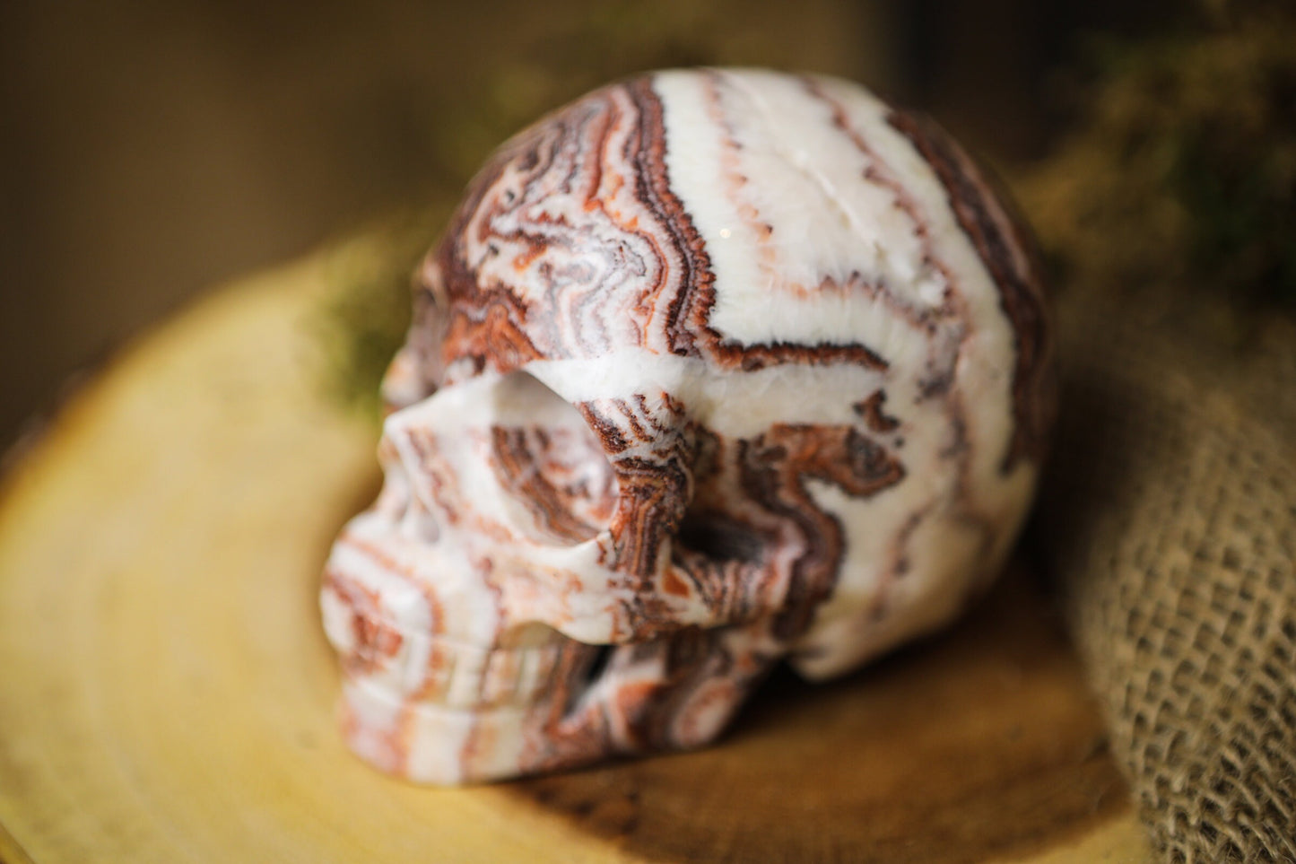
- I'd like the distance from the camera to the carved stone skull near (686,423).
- 0.190 m.
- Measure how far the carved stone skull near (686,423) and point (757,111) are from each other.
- 0.037 m.
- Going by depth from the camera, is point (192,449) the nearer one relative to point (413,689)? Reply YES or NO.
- NO.
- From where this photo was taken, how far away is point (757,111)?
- 0.202 m.
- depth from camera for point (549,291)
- 0.192 m.
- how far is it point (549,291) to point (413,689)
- 0.050 m.
